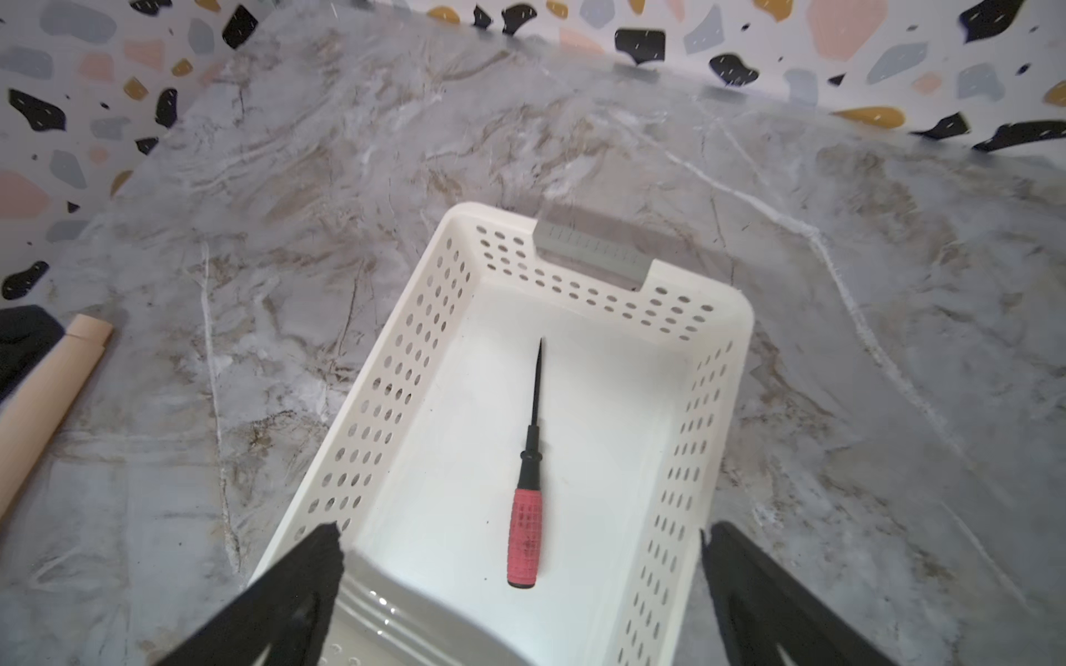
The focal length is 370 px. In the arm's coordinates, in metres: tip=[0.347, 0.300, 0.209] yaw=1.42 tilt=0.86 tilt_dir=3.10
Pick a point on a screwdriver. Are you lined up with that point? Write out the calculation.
Screwdriver: at (523, 542)
Going straight down, the gripper lands at: (554, 509)
Gap right in the picture ≈ -0.019 m
Gap up in the picture ≈ -0.018 m
Picture right, in the arm's axes = (cos(yaw), sin(yaw)) = (cos(1.42), sin(1.42)) = (0.150, 0.989)
Picture up, in the arm's axes = (-sin(yaw), cos(yaw)) = (-0.989, 0.150)
Move = gap right × picture right + gap up × picture up = -0.019 × (0.150, 0.989) + (-0.018) × (-0.989, 0.150) = (0.015, -0.021) m
New position = tip + move = (0.347, 0.300) + (0.015, -0.021) = (0.362, 0.279) m
Distance to move = √(0.015² + (-0.021)²) = 0.026 m
Lined up (within 0.02 m)? 0.026 ≥ 0.02, so no
